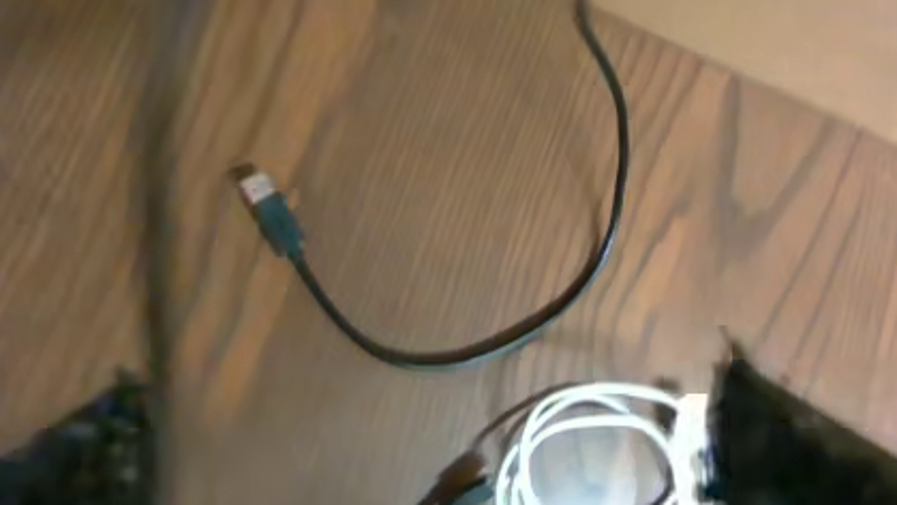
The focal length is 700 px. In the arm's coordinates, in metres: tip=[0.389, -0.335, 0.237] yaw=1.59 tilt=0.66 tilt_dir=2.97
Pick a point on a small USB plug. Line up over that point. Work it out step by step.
Small USB plug: pixel (264, 200)
Spot straight below the gripper: (344, 378)
Offset right in the image ≈ -0.041 m
Offset up in the image ≈ 0.084 m
Image right, in the arm's axes = (cos(yaw), sin(yaw)) = (cos(1.59), sin(1.59)) = (-0.019, 1.000)
Image up, in the arm's axes = (-sin(yaw), cos(yaw)) = (-1.000, -0.019)
Move = offset right × image right + offset up × image up = -0.041 × (-0.019, 1.000) + 0.084 × (-1.000, -0.019) = (-0.083, -0.043) m
Goal = tip + move = (0.389, -0.335) + (-0.083, -0.043) = (0.306, -0.378) m
Length of the move = √((-0.083)² + (-0.043)²) = 0.093 m
Lined up already (within 0.02 m)? 0.093 ≥ 0.02, so no
